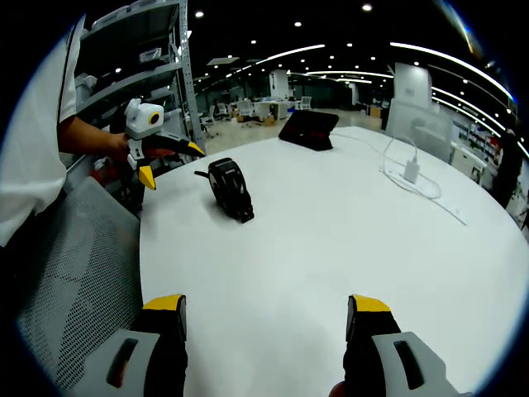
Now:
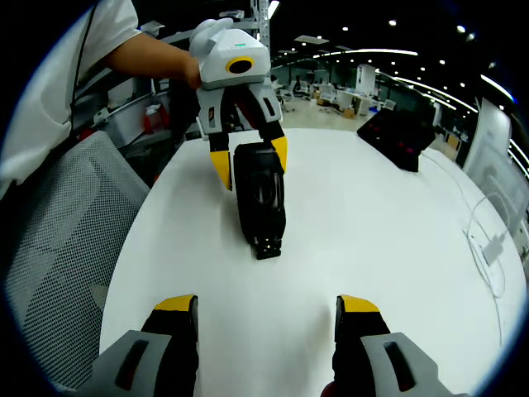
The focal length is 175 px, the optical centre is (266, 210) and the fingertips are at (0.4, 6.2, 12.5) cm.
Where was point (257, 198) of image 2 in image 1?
[234, 186]
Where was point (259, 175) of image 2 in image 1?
[231, 173]
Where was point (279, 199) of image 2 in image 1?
[244, 184]
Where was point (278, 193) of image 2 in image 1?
[242, 181]
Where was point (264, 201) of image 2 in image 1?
[237, 186]
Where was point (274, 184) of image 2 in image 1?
[239, 176]
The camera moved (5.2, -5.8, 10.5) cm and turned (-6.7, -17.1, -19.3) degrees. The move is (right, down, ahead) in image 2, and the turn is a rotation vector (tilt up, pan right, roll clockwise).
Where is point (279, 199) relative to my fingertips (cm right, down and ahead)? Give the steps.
Same point in image 1: (244, 184)
Lens distortion: small
Corrected for the turn = (244, 184) rotated by (6.7, 17.1, 19.3) degrees = (310, 165)
Parallax in y = 165 − 199 = -34 px
Pixels from centre = 165 − 210 = -45 px
Depth = (focal length × move down − pixels from centre × move ahead) ÷ parallax = (175 × (-5.8) − (-45) × 10.5) ÷ (-34) = (-1015 − (-472.5)) ÷ (-34) = -542.5 ÷ (-34) = 16.0 cm
Right of the camera = (x − centre x) × depth ÷ focal length = (279 − 266) × 16.0 ÷ 175 = 1.2 cm
Down from the camera = (y − centre y) × depth ÷ focal length = (199 − 210) × 16.0 ÷ 175 = -1.0 cm
Offset = (right, down, depth) − fingertips = (1.2, -1.0, 16.0) − (0.4, 6.2, 12.5) = (0.8, -7.2, 3.5) cm
If I closed now, would that point be between the fingertips? no
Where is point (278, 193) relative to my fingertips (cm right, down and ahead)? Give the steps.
Same point in image 1: (242, 181)
Lens distortion: small
Corrected for the turn = (242, 181) rotated by (6.7, 17.1, 19.3) degrees = (309, 162)
Parallax in x = 309 − 278 = 31 px
Pixels from centre = 309 − 266 = 43 px
Depth = (focal length × move right − pixels from centre × move ahead) ÷ parallax = (175 × 5.2 − 43 × 10.5) ÷ 31 = (910 − 451.5) ÷ 31 = 458.5 ÷ 31 = 14.8 cm
Right of the camera = (x − centre x) × depth ÷ focal length = (278 − 266) × 14.8 ÷ 175 = 1.0 cm
Down from the camera = (y − centre y) × depth ÷ focal length = (193 − 210) × 14.8 ÷ 175 = -1.4 cm
Offset = (right, down, depth) − fingertips = (1.0, -1.4, 14.8) − (0.4, 6.2, 12.5) = (0.6, -7.6, 2.3) cm
If I closed now, would that point be between the fingertips? no
